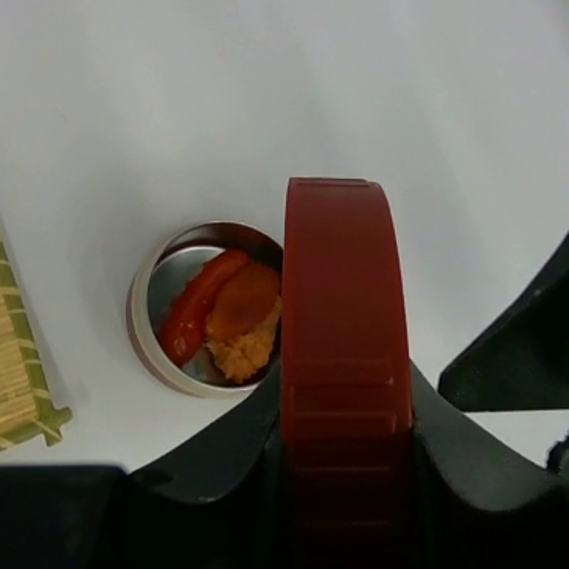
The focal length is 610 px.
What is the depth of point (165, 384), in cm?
40.4
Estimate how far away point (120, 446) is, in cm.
38.6
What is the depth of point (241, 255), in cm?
41.5
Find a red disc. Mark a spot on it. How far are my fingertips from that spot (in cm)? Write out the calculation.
Where the fingertips would meet: at (346, 363), depth ≈ 14.9 cm
Red disc: at (345, 420), depth ≈ 9.0 cm
Forward = object depth - fingertip depth = 9.0 - 14.9 = -5.9 cm
Right of the fingertips ≈ 0.0 cm
Down from the fingertips ≈ 0.1 cm
Total distance = √(forward² + right² + down²) = √((-5.9)² + 0.0² + 0.1²) = 5.9 cm
